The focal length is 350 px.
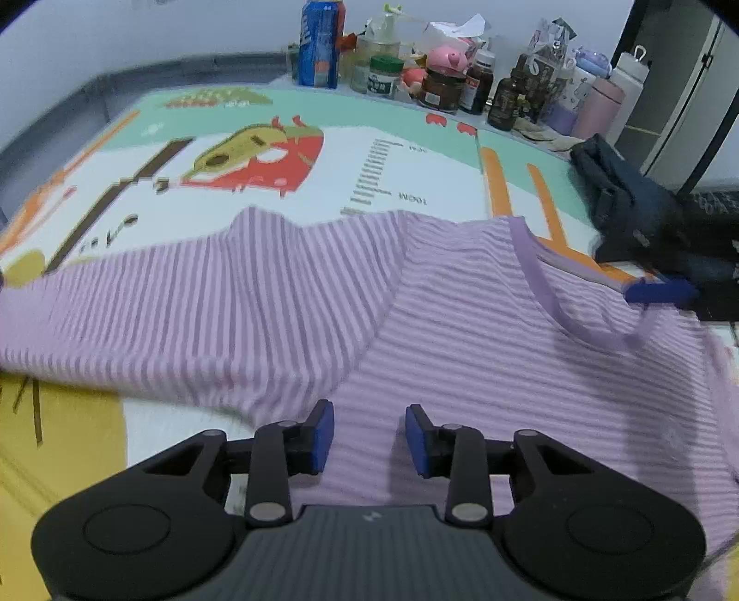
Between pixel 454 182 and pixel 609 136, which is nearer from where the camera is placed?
pixel 454 182

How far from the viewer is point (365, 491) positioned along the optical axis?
155mm

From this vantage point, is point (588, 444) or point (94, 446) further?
point (588, 444)

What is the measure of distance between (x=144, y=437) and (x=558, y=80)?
731mm

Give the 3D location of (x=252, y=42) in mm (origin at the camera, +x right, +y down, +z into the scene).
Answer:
(-444, -1049, 900)

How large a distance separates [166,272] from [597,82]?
72.0 cm

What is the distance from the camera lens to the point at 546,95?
1.507 ft

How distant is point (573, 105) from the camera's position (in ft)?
1.582

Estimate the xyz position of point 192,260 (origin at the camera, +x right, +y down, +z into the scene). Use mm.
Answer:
(-127, -46, 218)

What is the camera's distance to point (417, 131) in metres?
0.407

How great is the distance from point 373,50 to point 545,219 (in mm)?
394

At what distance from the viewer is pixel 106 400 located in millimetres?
155

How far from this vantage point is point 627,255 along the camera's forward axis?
1.087 feet

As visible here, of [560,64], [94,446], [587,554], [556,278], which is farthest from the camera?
[560,64]

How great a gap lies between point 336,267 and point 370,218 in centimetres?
5.3

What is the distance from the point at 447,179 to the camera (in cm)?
34.5

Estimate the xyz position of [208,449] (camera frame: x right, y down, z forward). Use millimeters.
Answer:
(-43, 33, 80)

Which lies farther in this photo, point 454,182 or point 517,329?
point 454,182

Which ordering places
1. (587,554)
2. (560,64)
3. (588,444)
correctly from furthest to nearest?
(560,64)
(588,444)
(587,554)

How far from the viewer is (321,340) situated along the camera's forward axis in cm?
19.8

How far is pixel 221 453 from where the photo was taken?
0.272ft

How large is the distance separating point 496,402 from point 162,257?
24.9cm

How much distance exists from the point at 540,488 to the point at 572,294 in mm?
234
